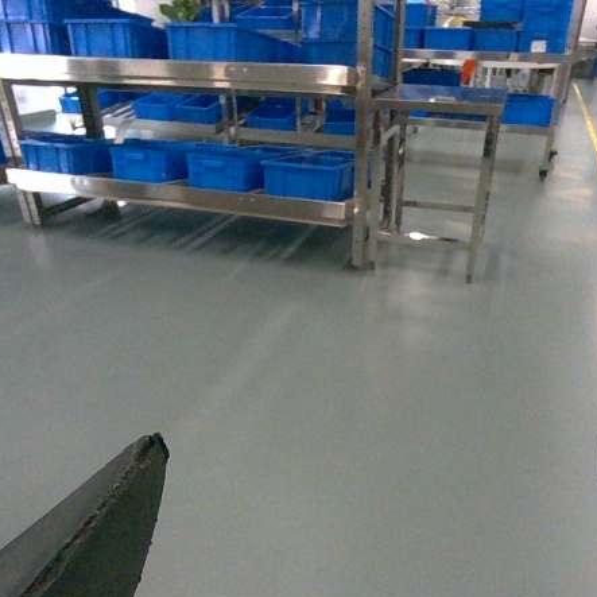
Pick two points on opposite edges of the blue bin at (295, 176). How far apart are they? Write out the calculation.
Physical span ≈ 40.4 cm
Edge pixels: (264, 176), (353, 176)
Span in the image = 353 - 264 = 89 px
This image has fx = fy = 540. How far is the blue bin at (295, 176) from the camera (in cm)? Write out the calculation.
Distance from the camera = focal length × physical span / span in the image = 540 × 40.4 / 89 = 245.1 cm
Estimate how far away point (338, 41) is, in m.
2.483
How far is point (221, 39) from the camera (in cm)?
223.3
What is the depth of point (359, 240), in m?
2.559
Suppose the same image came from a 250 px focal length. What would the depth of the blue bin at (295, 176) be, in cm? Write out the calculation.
Distance from the camera = focal length × physical span / span in the image = 250 × 40.4 / 89 = 113.5 cm
